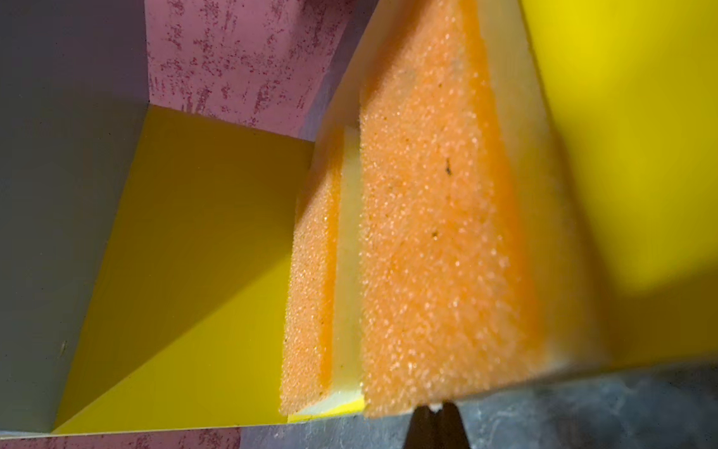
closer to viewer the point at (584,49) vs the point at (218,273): the point at (584,49)
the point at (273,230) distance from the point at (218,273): 4.6 centimeters
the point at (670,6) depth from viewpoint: 6.4 centimeters
